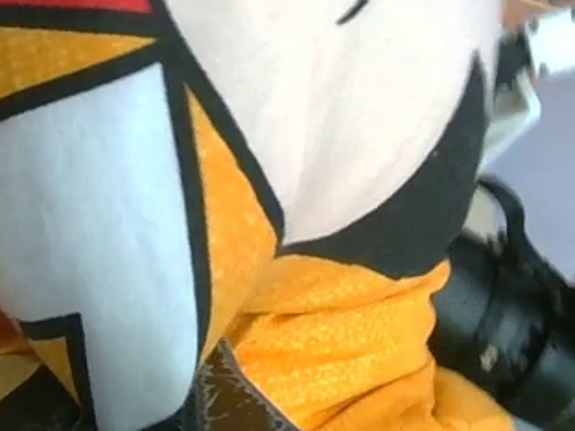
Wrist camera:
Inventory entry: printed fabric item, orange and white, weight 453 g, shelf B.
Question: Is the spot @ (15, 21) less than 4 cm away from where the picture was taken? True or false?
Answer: False

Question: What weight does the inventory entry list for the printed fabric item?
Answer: The listed weight is 453 g.

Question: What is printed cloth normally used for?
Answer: It is normally used to make things such as clothing, bedding or soft furnishings.

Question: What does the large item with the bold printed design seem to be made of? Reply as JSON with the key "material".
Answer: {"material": "fabric"}

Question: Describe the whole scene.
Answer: A close-up view is mostly filled by a soft item printed with white, orange and black shapes, with a bit of red at the top. Its orange part is bunched into folds near the bottom. Blurry black and white equipment and a pale purplish surface appear on the right.

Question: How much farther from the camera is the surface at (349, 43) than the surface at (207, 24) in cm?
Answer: 2.2 cm

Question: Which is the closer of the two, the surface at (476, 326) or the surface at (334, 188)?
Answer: The surface at (334, 188)

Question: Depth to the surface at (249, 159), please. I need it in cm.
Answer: 9.2 cm

